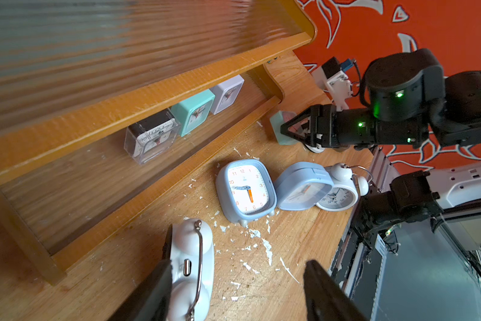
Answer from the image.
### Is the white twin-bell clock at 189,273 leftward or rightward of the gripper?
Left

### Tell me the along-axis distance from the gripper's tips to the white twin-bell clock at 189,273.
Approx. 2.2 in

